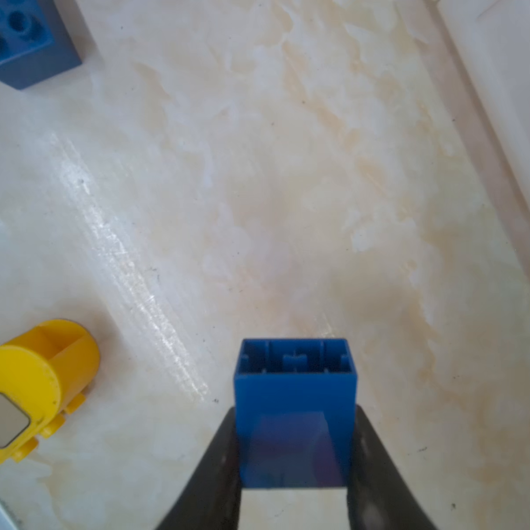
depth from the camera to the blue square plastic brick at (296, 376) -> around 7.4 cm
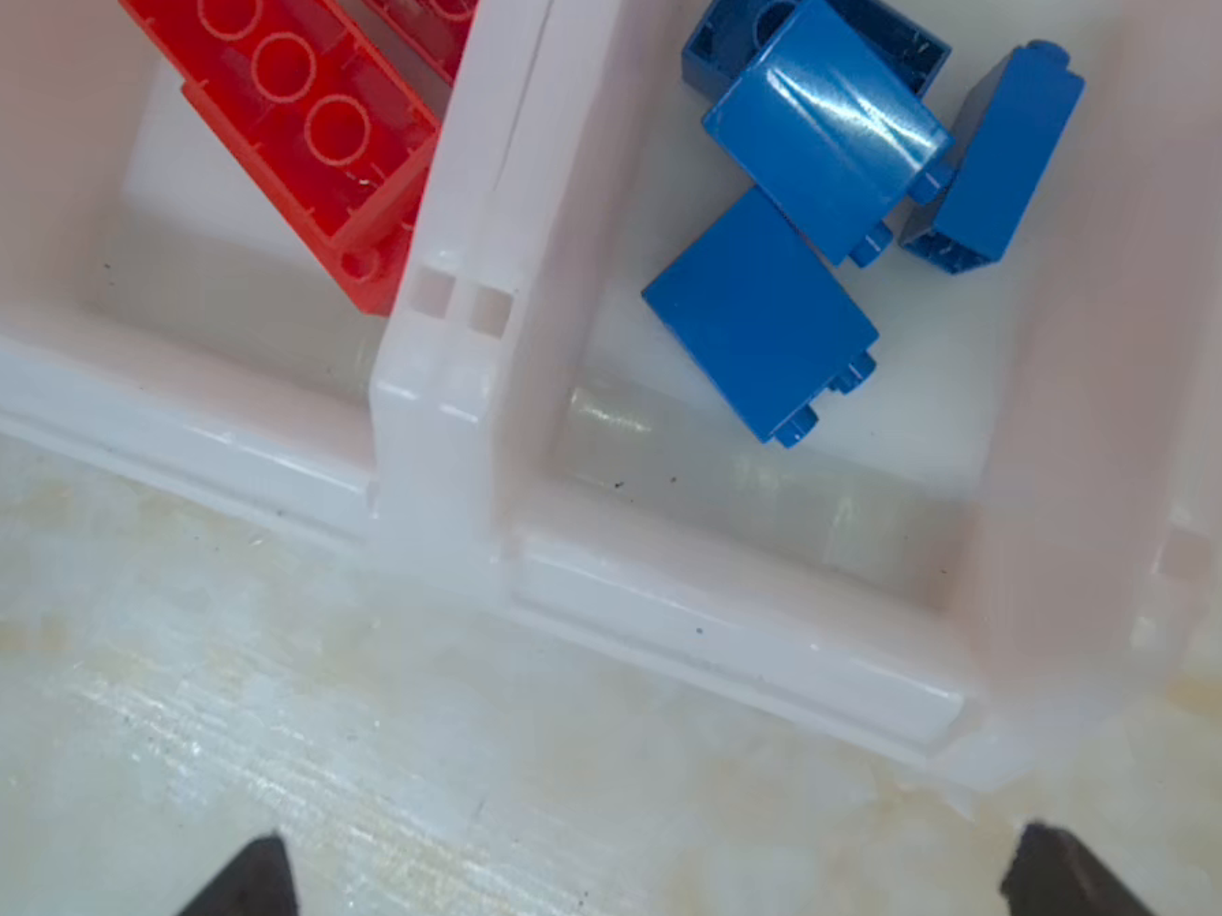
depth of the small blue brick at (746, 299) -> around 18.5 cm
